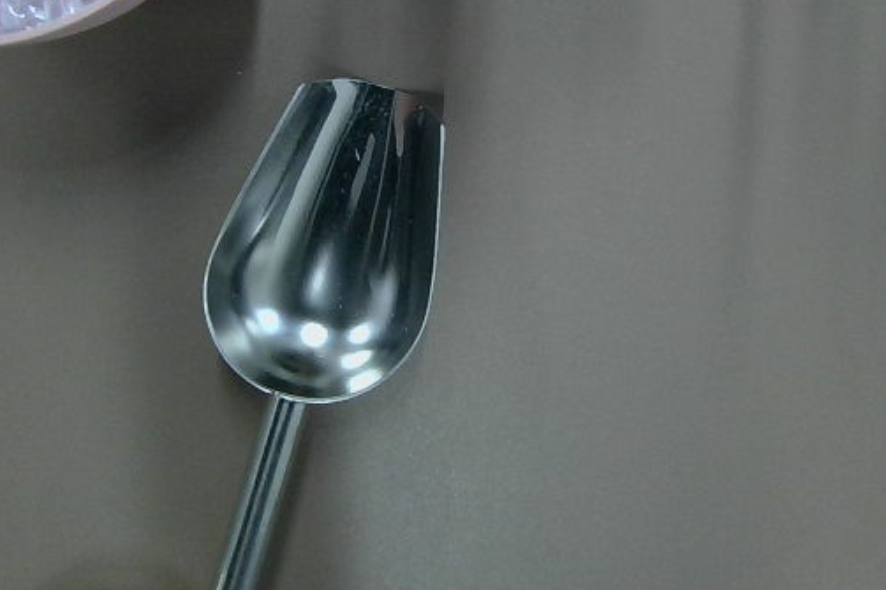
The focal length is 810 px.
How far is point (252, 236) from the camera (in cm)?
34.5
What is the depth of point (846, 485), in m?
0.379
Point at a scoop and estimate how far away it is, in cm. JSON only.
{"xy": [319, 273], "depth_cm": 34.1}
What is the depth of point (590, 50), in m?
0.377
